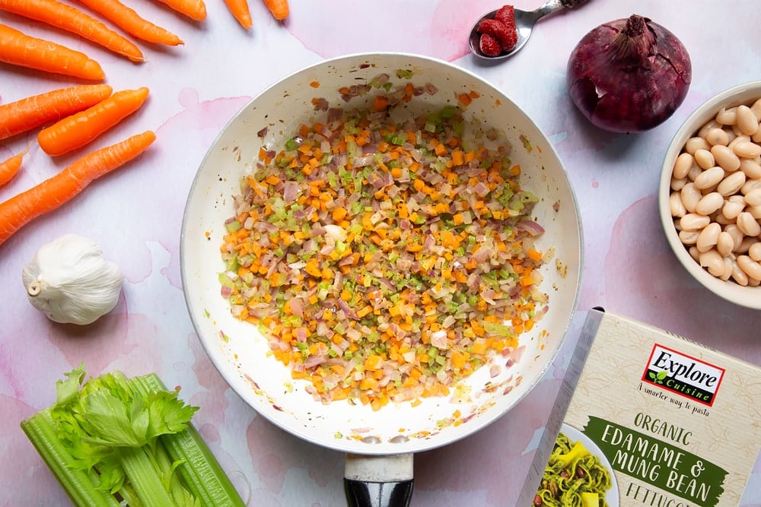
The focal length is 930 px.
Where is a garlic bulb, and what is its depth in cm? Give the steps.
Position in the image: (72, 280)
Endpoints: (24, 267), (118, 294)
Apparent size = sqrt((118 - 24)^2 + (294 - 267)^2) = 98 px
Actual size ≈ 6.2 cm
Distance from the camera = focal length * actual size / apparent size = 930 * 6.2 / 98 = 58.8 cm
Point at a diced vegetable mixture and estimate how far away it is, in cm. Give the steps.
Position in the image: (386, 248)
Endpoints: (219, 278), (536, 223)
Apparent size = sqrt((536 - 219)^2 + (278 - 223)^2) = 322 px
Actual size ≈ 20.6 cm
Distance from the camera = focal length * actual size / apparent size = 930 * 20.6 / 322 = 59.5 cm
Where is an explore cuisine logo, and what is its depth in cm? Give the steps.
Position in the image: (683, 375)
Endpoints: (648, 361), (718, 388)
Apparent size = sqrt((718 - 648)^2 + (388 - 361)^2) = 75 px
Actual size ≈ 4.2 cm
Distance from the camera = focal length * actual size / apparent size = 930 * 4.2 / 75 = 52.1 cm
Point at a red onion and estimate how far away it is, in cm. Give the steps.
Position in the image: (629, 75)
Endpoints: (568, 89), (689, 60)
Apparent size = sqrt((689 - 568)^2 + (89 - 60)^2) = 124 px
Actual size ≈ 7.6 cm
Distance from the camera = focal length * actual size / apparent size = 930 * 7.6 / 124 = 57.0 cm
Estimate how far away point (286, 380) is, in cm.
59.9
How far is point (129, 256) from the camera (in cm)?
61.8
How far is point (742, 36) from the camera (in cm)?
61.7
